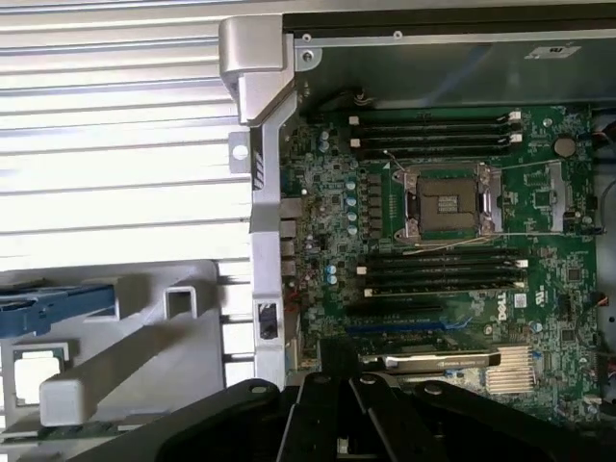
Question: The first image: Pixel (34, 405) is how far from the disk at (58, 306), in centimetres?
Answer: 17.8 cm.

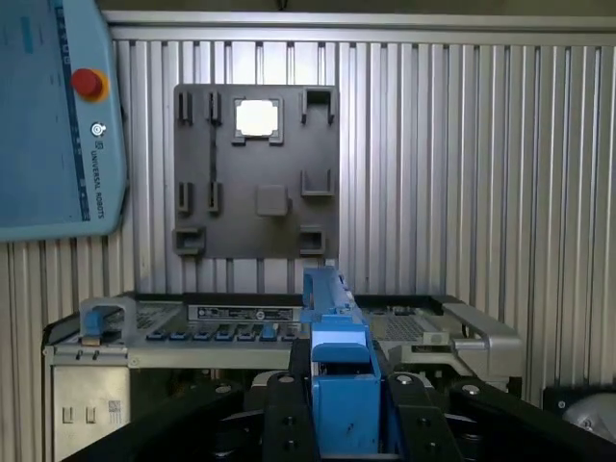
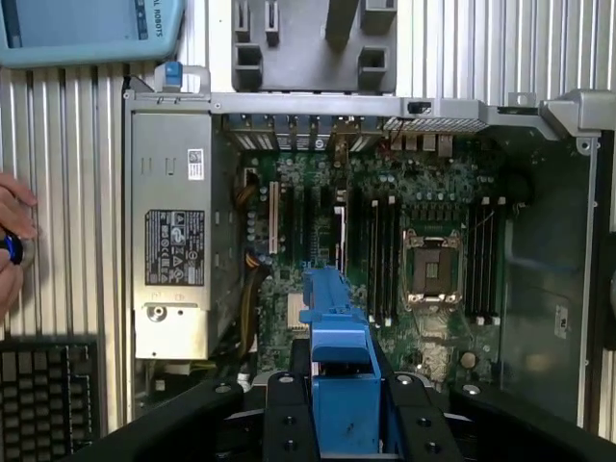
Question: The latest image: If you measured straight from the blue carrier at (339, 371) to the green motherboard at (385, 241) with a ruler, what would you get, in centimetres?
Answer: 36.1 cm.

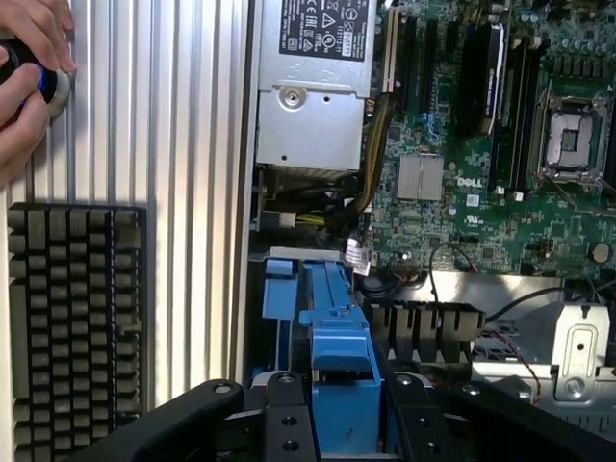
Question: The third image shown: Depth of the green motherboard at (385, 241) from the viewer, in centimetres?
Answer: 46.6 cm.

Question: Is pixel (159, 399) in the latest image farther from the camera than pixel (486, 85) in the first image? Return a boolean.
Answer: True

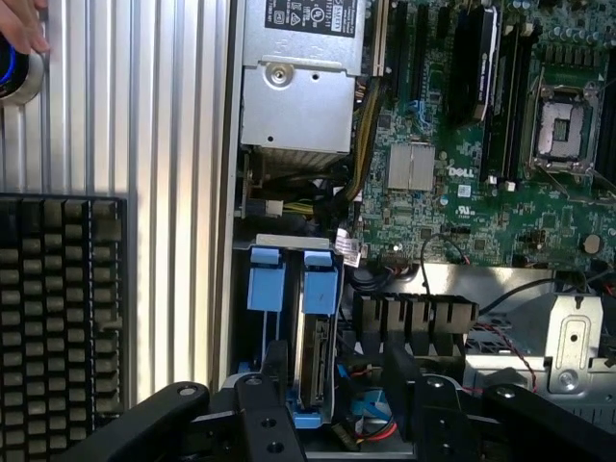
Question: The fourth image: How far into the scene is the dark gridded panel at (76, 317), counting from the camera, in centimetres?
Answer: 37.0 cm.

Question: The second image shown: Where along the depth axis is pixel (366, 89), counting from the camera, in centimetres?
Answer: 47.9 cm.

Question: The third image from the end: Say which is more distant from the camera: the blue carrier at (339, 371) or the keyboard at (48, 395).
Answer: The keyboard.

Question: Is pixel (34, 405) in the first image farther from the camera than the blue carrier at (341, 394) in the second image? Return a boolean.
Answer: True

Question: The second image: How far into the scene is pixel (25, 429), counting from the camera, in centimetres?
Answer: 50.0 cm.

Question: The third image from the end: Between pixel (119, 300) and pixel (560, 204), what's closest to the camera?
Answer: Pixel (560, 204).

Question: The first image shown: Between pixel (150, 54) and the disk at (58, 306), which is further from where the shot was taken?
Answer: Pixel (150, 54).

